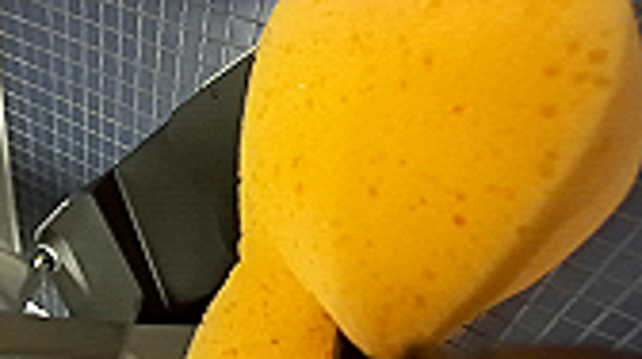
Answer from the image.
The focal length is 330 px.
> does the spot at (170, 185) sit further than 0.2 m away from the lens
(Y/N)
Y.
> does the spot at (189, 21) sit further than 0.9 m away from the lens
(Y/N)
N.
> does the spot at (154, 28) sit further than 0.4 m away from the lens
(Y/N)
Y.
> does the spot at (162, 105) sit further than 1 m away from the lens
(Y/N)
N.
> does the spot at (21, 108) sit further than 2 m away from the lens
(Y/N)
N.
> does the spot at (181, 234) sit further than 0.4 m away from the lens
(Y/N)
Y.
